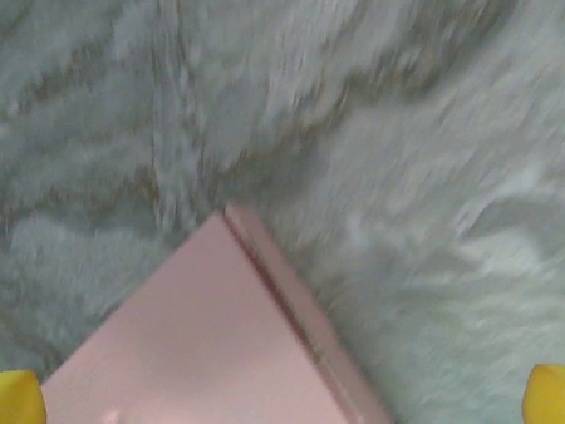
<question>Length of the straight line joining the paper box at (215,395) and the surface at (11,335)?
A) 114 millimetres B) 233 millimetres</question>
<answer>B</answer>
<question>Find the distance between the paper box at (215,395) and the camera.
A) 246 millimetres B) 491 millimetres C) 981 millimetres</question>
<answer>A</answer>
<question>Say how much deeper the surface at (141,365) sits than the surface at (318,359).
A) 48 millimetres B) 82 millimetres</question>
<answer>A</answer>
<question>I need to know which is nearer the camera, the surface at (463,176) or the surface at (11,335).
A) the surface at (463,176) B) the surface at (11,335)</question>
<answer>A</answer>
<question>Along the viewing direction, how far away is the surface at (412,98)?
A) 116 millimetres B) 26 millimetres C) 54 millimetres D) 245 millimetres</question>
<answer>D</answer>
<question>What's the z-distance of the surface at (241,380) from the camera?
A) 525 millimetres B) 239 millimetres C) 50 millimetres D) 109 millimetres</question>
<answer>B</answer>
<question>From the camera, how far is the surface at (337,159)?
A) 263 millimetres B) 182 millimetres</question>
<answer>A</answer>
